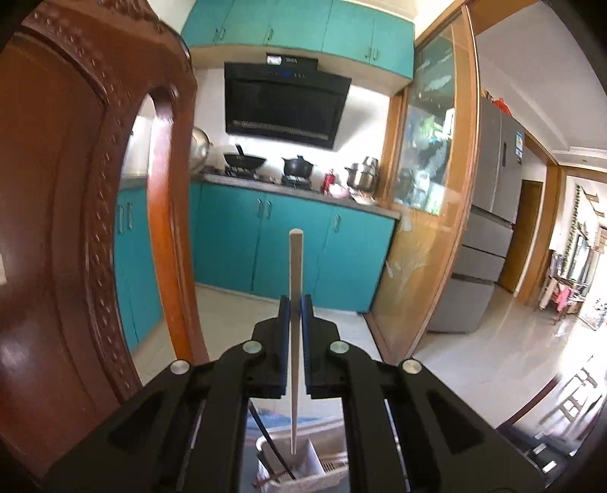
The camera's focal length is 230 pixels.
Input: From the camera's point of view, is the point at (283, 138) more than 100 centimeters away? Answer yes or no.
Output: Yes
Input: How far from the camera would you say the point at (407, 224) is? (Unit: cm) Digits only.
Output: 130.1
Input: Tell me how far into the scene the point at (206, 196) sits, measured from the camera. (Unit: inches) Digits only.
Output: 53.5
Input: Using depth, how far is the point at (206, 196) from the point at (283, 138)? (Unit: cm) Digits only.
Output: 75.2
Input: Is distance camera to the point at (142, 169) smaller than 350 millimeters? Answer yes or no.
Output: No
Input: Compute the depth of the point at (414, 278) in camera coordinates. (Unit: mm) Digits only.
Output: 1098
